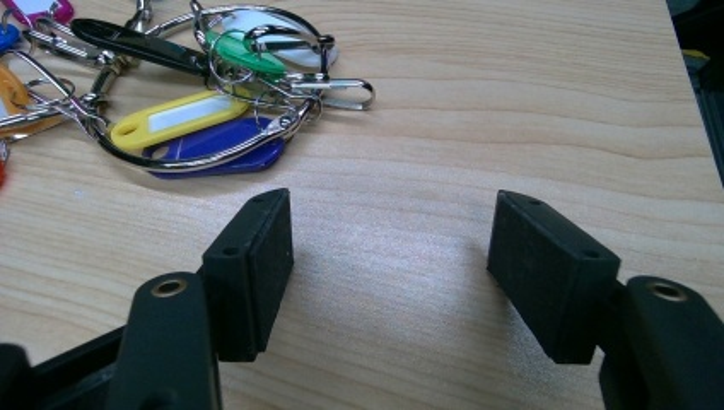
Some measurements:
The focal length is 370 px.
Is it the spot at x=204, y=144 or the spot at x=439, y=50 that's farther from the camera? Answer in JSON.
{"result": "spot at x=439, y=50"}

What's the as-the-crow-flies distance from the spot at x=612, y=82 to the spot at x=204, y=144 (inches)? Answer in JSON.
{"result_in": 6.1}

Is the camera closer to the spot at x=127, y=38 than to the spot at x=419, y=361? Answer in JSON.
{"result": false}

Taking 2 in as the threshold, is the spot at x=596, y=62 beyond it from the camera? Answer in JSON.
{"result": true}

